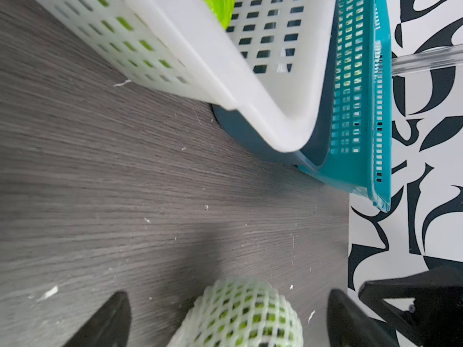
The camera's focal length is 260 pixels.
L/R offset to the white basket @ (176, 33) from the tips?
1.0 cm to the left
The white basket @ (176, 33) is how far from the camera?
5.6 cm
